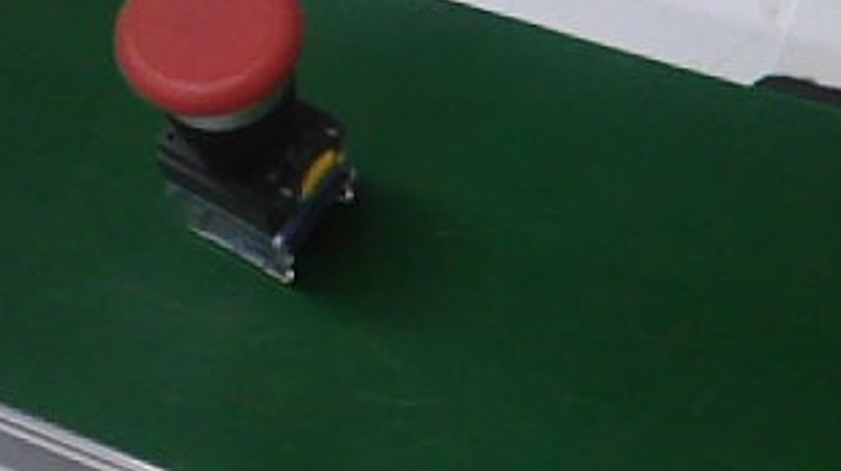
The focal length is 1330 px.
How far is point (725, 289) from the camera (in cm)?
31.2
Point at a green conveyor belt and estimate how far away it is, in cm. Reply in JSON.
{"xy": [714, 374], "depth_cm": 30.4}
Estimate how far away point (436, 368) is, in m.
0.311
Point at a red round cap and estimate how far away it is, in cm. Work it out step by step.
Location: (210, 31)
Opposite edges: (115, 34), (300, 34)
Size in the image = 300 - 115 = 185 px
True size ~ 3.5 cm
Depth = focal length * true size / size in the image = 1330 * 3.5 / 185 = 25.2 cm
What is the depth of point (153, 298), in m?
0.326
